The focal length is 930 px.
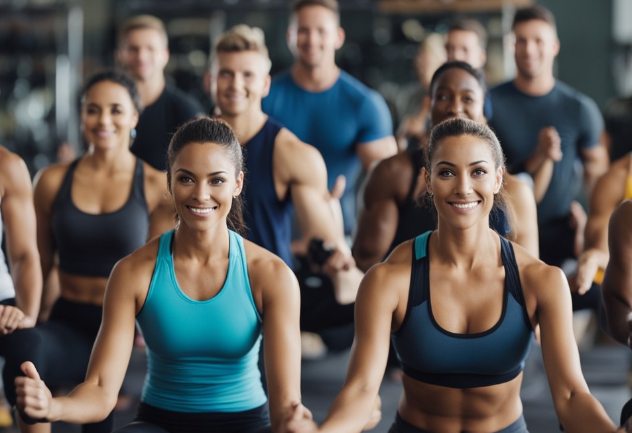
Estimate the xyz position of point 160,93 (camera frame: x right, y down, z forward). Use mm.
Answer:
(-643, -510, 3865)

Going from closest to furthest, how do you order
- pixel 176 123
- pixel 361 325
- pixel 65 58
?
1. pixel 361 325
2. pixel 176 123
3. pixel 65 58

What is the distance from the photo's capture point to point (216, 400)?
7.17 ft

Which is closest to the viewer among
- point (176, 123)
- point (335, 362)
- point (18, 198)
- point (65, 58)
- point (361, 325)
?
point (361, 325)

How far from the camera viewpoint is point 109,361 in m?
2.05

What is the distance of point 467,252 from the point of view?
2.08 meters

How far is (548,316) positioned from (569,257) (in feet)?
6.14

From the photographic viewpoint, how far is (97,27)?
1006cm

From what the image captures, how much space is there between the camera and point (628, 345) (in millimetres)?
2183

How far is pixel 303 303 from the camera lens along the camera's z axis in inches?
128

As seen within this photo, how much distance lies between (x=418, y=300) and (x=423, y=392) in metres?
0.21

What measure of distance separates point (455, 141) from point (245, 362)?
0.72 m

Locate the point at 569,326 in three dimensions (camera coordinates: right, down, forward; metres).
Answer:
(0.54, 0.23, 1.99)

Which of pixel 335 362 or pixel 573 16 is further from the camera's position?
pixel 573 16

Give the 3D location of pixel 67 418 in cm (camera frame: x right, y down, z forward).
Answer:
(-51, 41, 189)

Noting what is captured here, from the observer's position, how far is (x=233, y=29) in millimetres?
3398

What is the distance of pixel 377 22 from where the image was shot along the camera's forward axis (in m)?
8.83

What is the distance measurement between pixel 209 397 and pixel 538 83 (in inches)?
95.2

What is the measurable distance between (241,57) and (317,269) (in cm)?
80

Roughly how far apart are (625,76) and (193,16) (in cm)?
398

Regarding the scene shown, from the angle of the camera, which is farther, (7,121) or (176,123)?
(7,121)

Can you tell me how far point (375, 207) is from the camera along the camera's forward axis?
3.01 m

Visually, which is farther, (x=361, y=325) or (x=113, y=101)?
(x=113, y=101)
